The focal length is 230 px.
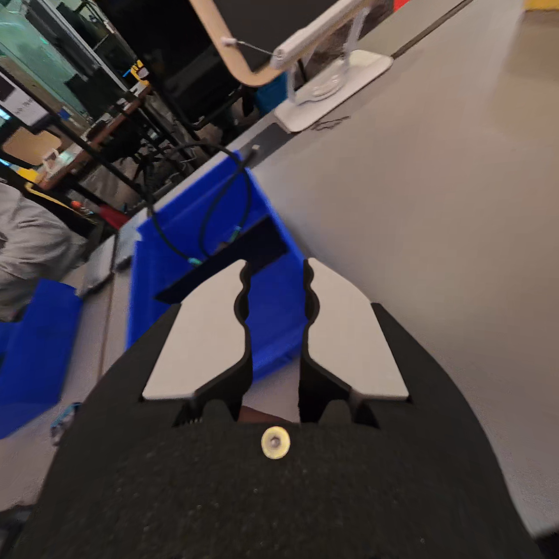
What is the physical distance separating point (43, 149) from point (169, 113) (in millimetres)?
1736

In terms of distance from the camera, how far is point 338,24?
36.9 cm

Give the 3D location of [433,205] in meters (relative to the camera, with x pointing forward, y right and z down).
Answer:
(0.276, 0.182, -0.086)

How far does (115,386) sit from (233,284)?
0.054 m

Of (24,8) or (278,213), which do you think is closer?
(278,213)

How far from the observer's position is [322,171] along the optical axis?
39.8cm

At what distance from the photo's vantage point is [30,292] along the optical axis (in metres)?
0.815

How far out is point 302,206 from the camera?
0.380m

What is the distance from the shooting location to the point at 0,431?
1.511 feet

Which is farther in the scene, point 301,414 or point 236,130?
point 236,130

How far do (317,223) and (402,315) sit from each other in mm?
175

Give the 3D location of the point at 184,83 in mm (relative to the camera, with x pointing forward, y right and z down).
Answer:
(1421, -578, -1185)

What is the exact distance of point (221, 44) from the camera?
1.210 feet

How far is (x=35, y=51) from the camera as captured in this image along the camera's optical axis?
410.6 cm

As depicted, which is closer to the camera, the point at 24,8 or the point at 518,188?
the point at 518,188

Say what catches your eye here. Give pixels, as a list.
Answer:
- blue bin (208, 272)
- black HDMI cable (250, 195)

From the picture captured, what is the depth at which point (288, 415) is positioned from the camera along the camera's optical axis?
0.243 metres

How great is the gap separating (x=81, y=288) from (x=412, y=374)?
789 mm
